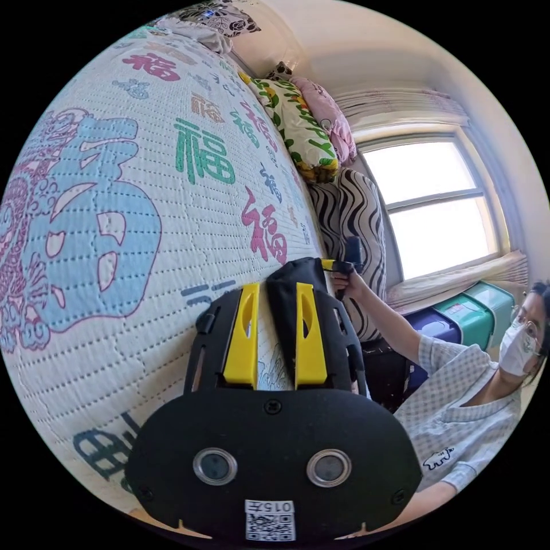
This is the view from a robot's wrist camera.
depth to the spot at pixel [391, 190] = 133.1 cm
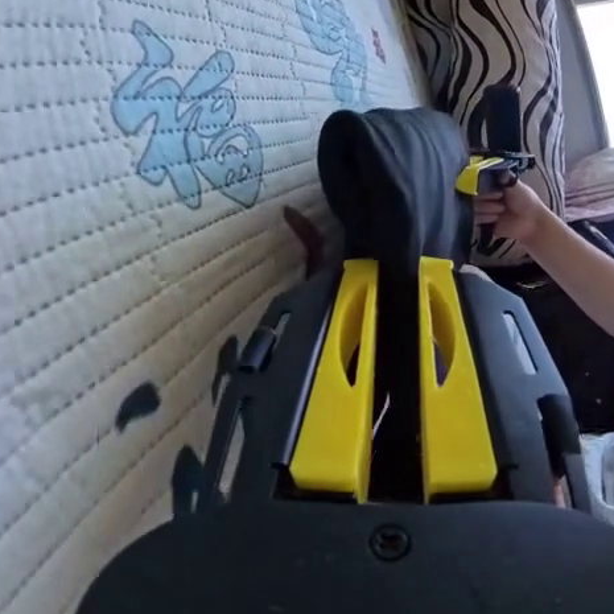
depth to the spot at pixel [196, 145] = 16.8 cm
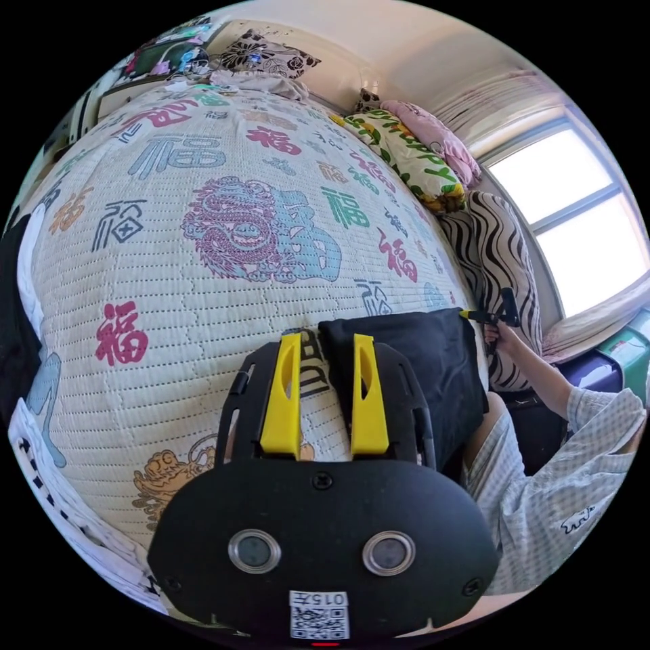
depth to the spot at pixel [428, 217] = 87.4 cm
